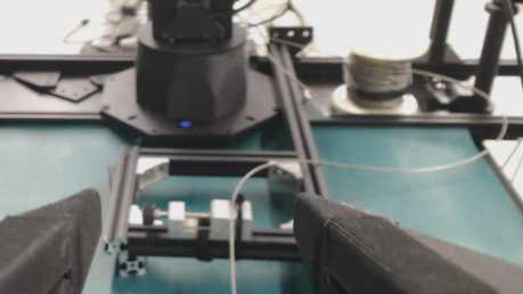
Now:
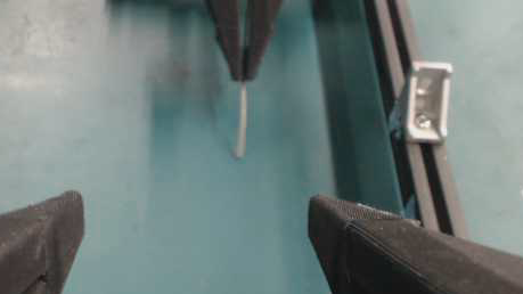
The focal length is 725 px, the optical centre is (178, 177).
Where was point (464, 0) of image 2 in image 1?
hidden
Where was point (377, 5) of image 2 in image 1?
hidden
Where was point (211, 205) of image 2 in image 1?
out of view
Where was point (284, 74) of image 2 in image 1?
out of view
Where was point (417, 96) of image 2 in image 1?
out of view
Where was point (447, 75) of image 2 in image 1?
out of view
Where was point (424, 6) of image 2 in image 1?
hidden
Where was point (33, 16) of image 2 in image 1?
out of view
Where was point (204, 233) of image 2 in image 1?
out of view
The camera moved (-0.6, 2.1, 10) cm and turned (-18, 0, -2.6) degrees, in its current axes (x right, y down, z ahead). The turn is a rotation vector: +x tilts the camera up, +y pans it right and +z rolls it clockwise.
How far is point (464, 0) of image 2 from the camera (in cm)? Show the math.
Same point in image 1: hidden, so can't triangulate
Estimated depth ≈ 48.9 cm
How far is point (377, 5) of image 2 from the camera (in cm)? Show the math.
Same point in image 1: hidden, so can't triangulate
Estimated depth ≈ 42.4 cm
